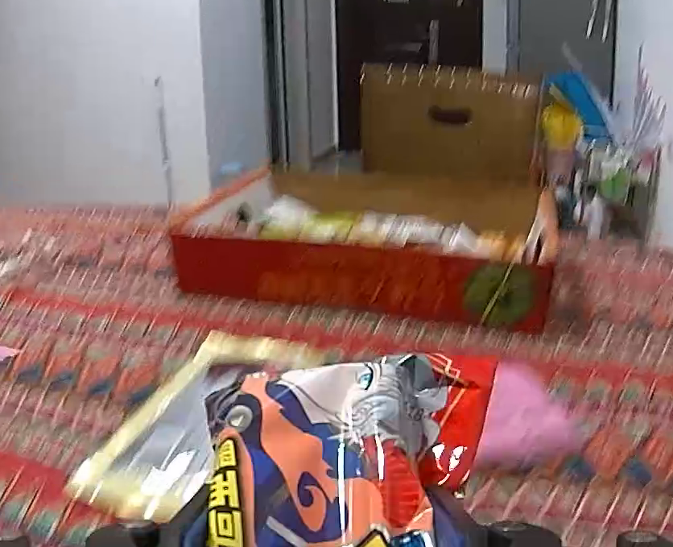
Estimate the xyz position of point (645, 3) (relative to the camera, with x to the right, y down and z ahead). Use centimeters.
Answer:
(118.9, -109.3, 194.9)

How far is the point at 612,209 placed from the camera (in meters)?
1.943

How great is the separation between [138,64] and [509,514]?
299.2cm

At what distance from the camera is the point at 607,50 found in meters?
2.616

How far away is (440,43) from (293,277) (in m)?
4.435

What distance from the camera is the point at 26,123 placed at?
3.079 meters

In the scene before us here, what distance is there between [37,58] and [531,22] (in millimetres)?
2605

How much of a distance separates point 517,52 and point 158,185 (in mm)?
1945

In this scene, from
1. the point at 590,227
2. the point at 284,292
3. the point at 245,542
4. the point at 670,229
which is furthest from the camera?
the point at 590,227

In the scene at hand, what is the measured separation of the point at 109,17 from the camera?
2728 mm

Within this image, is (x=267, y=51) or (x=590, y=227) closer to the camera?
(x=590, y=227)

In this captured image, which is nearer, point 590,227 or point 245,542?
point 245,542

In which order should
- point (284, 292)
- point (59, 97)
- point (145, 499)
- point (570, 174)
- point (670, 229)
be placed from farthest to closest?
point (59, 97)
point (570, 174)
point (670, 229)
point (284, 292)
point (145, 499)

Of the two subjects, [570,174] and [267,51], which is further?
[267,51]

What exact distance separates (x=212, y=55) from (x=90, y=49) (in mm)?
671

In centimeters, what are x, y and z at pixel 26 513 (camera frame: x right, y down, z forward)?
(-16.8, 12.4, 27.2)

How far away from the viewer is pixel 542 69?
276.1 cm

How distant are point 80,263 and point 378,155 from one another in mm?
794

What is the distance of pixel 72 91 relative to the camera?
2.934 m

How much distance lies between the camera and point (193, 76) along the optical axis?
276.2cm

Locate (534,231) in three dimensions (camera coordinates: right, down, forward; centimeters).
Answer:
(20.2, -4.7, 59.4)

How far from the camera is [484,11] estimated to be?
13.943ft

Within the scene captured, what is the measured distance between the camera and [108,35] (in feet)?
9.086
